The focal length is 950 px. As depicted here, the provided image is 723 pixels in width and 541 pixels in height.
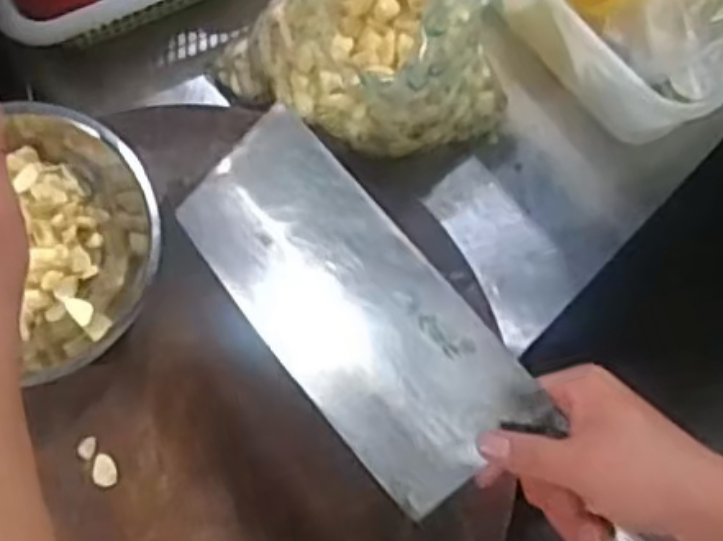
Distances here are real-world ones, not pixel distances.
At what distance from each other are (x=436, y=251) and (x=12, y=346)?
28.9 centimetres

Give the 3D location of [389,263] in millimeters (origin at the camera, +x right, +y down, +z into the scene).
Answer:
(14, -4, 523)

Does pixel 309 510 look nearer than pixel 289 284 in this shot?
No

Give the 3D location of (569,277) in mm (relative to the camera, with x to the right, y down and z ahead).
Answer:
(158, 5, 747)

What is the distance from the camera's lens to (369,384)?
20.93 inches

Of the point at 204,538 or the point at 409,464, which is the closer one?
the point at 409,464

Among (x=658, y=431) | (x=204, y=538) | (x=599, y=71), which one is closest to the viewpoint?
(x=658, y=431)

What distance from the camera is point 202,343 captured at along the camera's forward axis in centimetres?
62.4

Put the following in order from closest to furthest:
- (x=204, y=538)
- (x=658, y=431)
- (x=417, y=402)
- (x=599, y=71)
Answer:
(x=658, y=431) < (x=417, y=402) < (x=204, y=538) < (x=599, y=71)

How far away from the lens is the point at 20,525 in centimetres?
43.8

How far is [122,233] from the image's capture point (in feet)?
2.016

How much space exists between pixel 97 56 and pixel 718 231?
1.680 m

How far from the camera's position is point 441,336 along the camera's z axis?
518 millimetres

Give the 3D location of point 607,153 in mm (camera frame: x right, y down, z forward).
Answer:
(188, -91, 753)

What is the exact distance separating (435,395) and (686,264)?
1794mm

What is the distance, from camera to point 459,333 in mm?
514

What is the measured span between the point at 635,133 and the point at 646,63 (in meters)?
0.065

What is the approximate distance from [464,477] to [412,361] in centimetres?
6.7

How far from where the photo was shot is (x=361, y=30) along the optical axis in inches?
28.23

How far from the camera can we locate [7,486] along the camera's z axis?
44.4cm

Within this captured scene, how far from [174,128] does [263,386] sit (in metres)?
0.187

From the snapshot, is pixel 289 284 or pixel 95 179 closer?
pixel 289 284

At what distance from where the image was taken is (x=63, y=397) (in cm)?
61.0
